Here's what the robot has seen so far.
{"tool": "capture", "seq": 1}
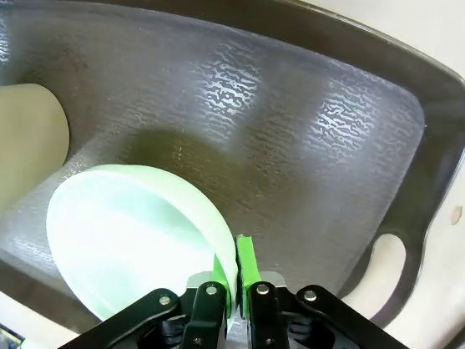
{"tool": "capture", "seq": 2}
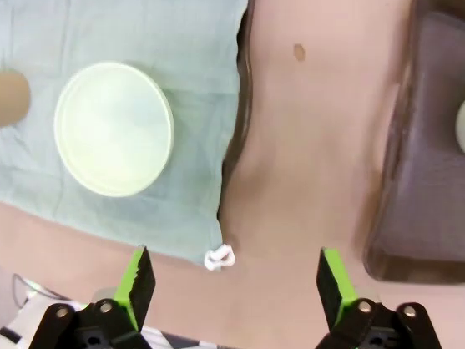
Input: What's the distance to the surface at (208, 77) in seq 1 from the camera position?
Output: 15.4 cm.
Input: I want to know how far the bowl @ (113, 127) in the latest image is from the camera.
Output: 26.1 cm.
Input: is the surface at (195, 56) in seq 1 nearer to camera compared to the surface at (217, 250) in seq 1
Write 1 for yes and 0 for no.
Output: 0
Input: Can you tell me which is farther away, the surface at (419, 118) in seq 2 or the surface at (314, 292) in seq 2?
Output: The surface at (314, 292) in seq 2.
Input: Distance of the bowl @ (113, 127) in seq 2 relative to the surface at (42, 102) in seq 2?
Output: 11.9 cm.
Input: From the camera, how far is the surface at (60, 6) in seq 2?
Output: 25.5 cm.
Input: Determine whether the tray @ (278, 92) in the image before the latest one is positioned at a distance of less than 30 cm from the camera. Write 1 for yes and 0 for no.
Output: 1
